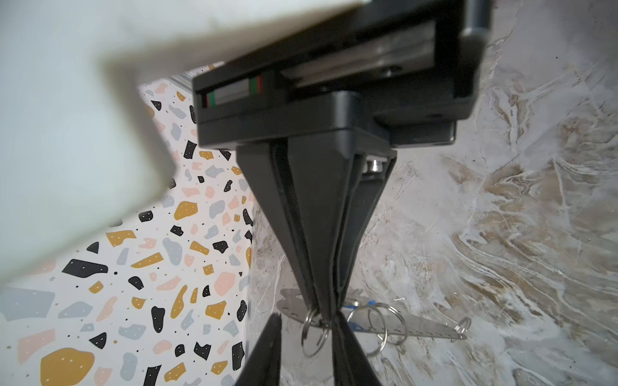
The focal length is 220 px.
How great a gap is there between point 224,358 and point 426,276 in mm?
513

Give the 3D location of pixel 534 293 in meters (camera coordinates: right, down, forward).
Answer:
(0.263, 0.095, 0.247)

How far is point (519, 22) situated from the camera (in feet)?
1.030

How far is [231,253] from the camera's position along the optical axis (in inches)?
24.38

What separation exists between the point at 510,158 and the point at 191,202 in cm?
64.0

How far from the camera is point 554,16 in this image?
29.0 centimetres

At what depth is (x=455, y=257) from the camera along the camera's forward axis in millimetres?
304

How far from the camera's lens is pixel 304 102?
0.061m

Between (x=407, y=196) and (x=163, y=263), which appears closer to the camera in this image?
(x=407, y=196)

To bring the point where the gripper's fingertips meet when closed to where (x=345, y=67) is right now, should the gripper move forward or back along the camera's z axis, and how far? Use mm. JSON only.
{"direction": "back", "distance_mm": 34}

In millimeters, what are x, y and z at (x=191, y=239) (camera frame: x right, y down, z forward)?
(-288, 84, 549)

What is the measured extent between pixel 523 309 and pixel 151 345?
0.624 m

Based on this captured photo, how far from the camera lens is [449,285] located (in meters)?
0.301

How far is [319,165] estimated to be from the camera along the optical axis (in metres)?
0.063

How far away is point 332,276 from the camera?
0.283 feet

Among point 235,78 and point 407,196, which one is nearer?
point 235,78

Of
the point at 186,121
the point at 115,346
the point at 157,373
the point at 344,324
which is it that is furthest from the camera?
the point at 186,121

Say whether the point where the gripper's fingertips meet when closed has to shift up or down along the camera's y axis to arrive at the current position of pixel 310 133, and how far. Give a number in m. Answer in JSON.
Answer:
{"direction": "up", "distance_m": 0.069}

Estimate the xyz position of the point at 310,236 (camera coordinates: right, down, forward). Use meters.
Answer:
(0.002, 0.011, 0.078)

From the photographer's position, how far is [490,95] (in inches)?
12.55

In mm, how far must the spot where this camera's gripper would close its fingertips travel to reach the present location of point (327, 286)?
23

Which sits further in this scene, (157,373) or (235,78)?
(157,373)

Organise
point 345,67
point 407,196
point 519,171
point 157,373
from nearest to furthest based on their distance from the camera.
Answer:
1. point 345,67
2. point 519,171
3. point 407,196
4. point 157,373

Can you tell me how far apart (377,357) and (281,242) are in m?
0.352

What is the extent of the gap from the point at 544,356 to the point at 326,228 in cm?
33.0

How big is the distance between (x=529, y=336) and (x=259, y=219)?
56.7cm

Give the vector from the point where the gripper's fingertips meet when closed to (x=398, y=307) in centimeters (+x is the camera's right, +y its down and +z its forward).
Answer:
(14.8, 10.1, 24.4)
